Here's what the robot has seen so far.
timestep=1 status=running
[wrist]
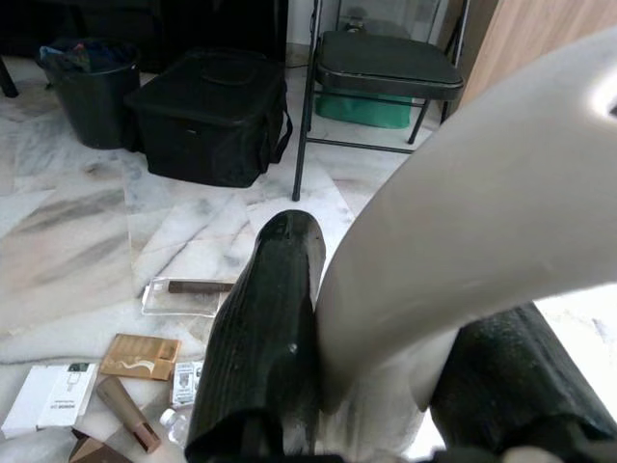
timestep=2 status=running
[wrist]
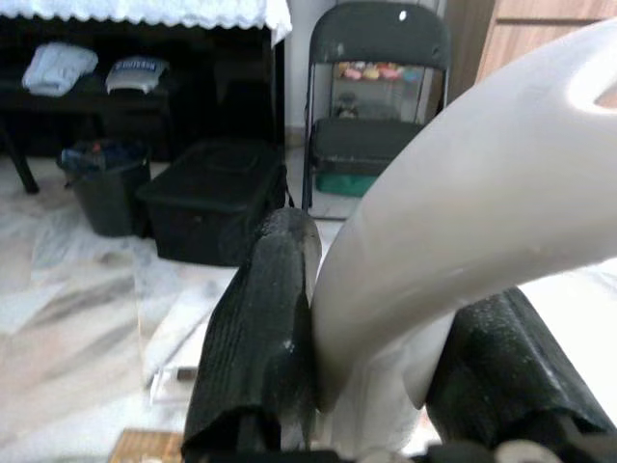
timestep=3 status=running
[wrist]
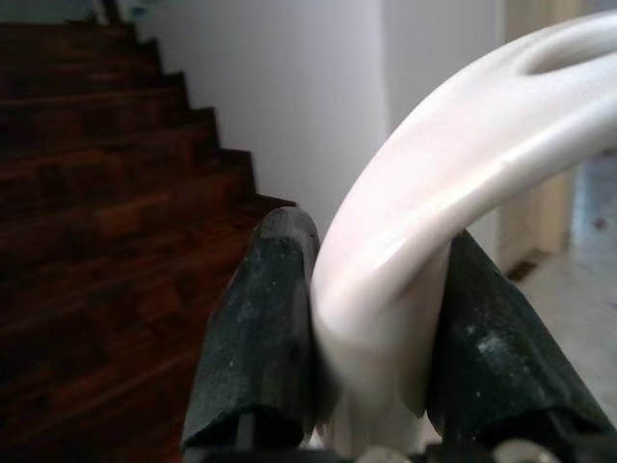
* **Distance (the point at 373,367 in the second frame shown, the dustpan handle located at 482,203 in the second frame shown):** 3.2cm
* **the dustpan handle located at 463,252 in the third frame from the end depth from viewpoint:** 6.0cm
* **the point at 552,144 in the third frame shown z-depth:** 6.8cm
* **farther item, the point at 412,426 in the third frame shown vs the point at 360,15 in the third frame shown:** The point at 360,15 in the third frame shown
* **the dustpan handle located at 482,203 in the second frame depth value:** 6.4cm
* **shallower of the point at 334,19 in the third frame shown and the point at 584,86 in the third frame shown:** The point at 584,86 in the third frame shown
